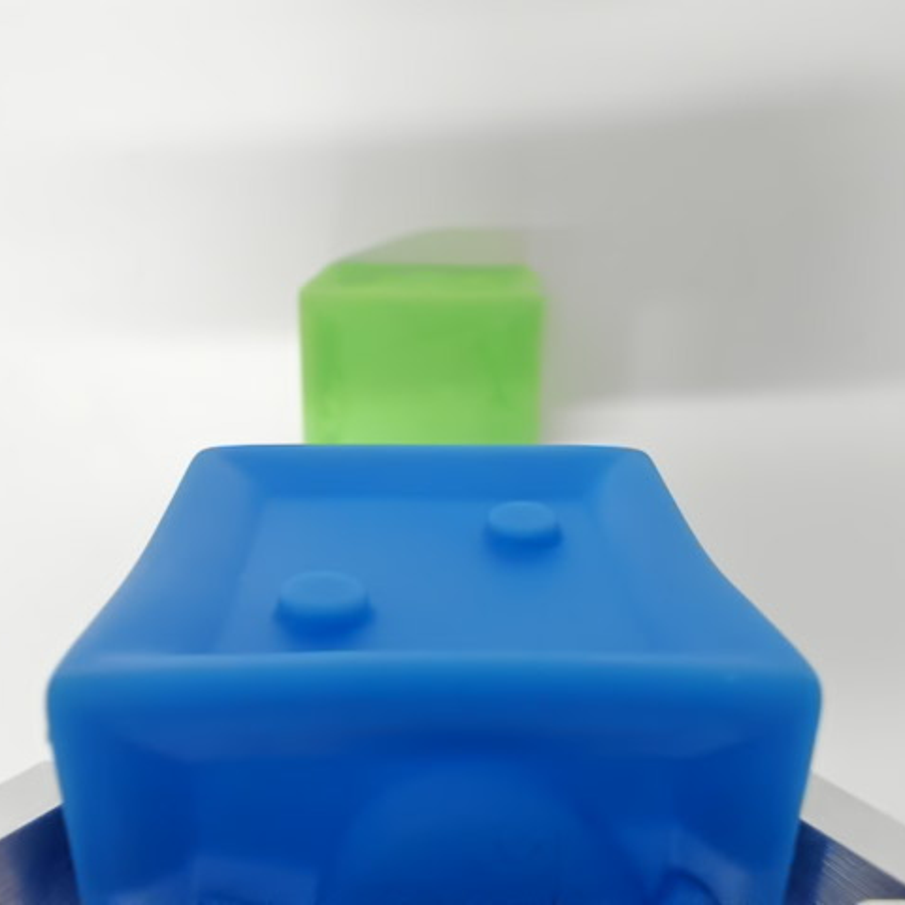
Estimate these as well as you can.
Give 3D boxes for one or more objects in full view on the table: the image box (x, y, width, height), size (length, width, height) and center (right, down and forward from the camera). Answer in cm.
- green block: [302, 262, 243, 183]; [5.3, 3.5, 5.2]; [-0.6, -2.7, 23.7] cm

